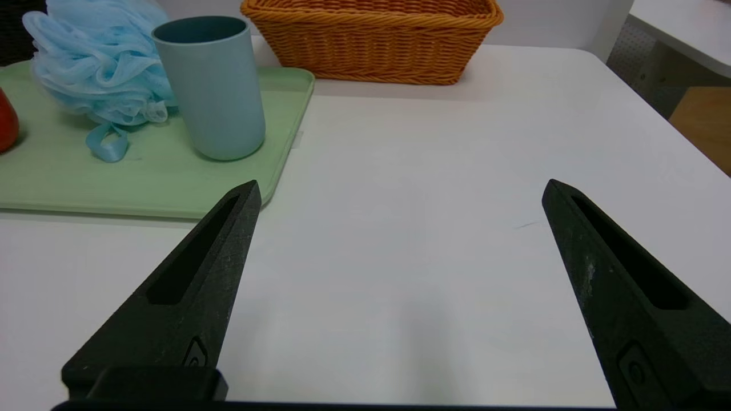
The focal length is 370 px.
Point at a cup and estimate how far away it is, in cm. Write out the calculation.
Location: (211, 85)
Opposite edges: (175, 95), (258, 81)
Size in pixels = √((258 - 175)² + (95 - 81)²) = 84 px
Physical size ≈ 6.4 cm
Distance from the camera = focal length × physical size / size in pixels = 370 × 6.4 / 84 = 28.2 cm
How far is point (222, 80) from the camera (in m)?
0.273
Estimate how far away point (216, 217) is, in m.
0.098
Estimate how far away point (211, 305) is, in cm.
8.3
